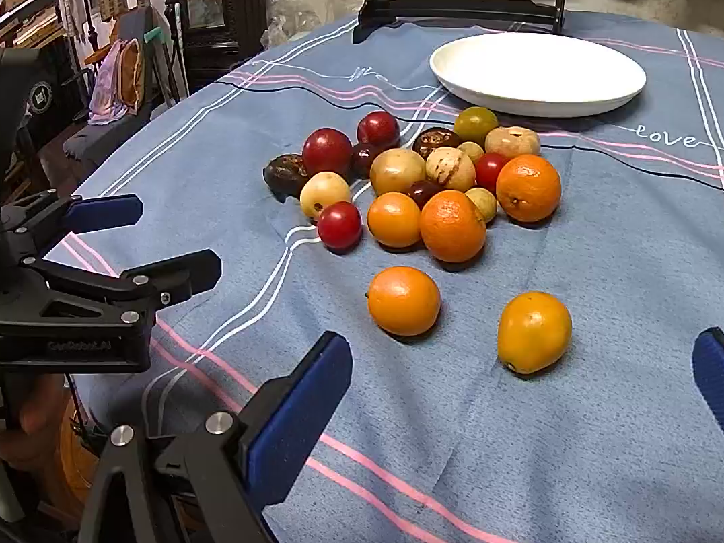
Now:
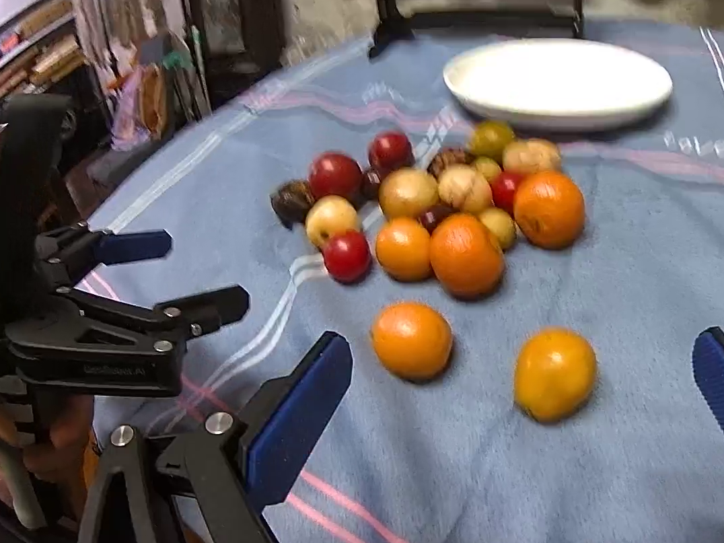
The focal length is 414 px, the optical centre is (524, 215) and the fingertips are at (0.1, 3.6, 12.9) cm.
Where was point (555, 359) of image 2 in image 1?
[535, 318]
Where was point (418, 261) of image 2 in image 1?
[408, 231]
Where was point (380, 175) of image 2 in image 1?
[370, 152]
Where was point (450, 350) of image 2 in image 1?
[438, 312]
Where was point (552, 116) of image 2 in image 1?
[533, 104]
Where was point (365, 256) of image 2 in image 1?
[357, 225]
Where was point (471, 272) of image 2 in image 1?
[458, 242]
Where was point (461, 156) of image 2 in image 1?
[446, 137]
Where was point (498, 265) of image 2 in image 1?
[482, 237]
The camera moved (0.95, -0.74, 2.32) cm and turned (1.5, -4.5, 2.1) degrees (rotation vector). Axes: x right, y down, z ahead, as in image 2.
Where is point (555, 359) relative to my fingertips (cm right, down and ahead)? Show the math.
Same point in image 1: (535, 318)
Lens distortion: too large to triangulate
Depth by eye ≈ 16.2 cm
Right of the camera ≈ 1.3 cm
Down from the camera ≈ 5.9 cm
From the fingertips = (right, down, depth) − fingertips = (1.3, 5.9, 16.2) − (0.1, 3.6, 12.9) = (1.2, 2.3, 3.3) cm
Is that point where the fingertips would close? no
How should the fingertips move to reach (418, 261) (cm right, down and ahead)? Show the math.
Same point in image 1: (408, 231)
Lens distortion: small
With the camera's turn undone = (408, 231) rotated by (-1.5, 4.5, -2.1) degrees = (443, 245)
Parallax in x = 443 − 418 = 25 px
Pixels from centre = 443 − 524 = -81 px
Depth = (focal length × move right − pixels from centre × move ahead) ÷ parallax = (414 × 0.95 − (-81) × 2.32) ÷ 25 = (393.3 − (-187.92)) ÷ 25 = 581.22 ÷ 25 = 23.2 cm
Right of the camera ≈ -6.1 cm
Down from the camera ≈ 2.7 cm
From the fingertips = (right, down, depth) − fingertips = (-6.1, 2.7, 23.2) − (0.1, 3.6, 12.9) = (-6.2, -0.9, 10.3) cm
Is that point where the fingertips would close? no
